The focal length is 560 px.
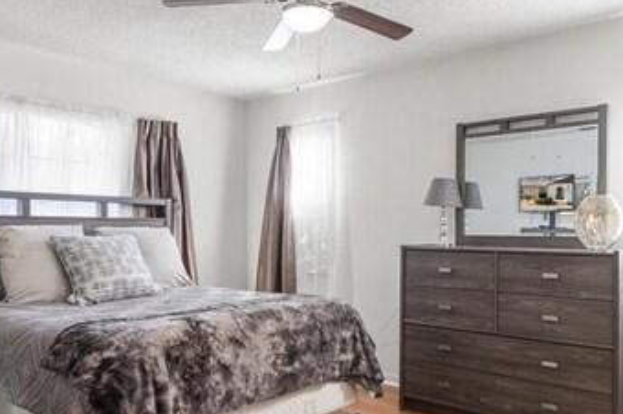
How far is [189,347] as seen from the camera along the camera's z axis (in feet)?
8.02

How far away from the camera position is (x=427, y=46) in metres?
3.95

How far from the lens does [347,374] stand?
315 centimetres

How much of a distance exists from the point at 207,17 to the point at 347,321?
2.04 m

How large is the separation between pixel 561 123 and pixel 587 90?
9.6 inches

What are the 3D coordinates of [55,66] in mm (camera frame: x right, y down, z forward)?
(-1918, -1045, 4342)

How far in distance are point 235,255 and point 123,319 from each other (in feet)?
9.63

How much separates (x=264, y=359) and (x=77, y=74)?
2.94 metres

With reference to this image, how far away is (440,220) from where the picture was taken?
13.4 ft

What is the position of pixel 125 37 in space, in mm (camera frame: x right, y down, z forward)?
(-1253, -1139, 3899)

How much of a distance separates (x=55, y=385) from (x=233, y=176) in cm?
342

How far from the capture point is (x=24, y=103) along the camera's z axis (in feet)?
13.7

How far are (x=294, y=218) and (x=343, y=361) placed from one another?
2.10m

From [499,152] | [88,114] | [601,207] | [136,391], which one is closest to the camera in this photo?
[136,391]

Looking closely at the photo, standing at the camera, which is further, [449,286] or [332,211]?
[332,211]

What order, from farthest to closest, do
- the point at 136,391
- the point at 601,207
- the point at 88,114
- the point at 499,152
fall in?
the point at 88,114
the point at 499,152
the point at 601,207
the point at 136,391

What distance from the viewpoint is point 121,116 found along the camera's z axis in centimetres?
470

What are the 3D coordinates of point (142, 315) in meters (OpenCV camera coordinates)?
(-0.82, 0.54, 2.72)

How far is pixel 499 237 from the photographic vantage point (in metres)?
3.75

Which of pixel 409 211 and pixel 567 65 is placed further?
pixel 409 211

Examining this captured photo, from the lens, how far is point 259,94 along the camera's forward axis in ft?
17.8

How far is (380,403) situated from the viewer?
3.83 m
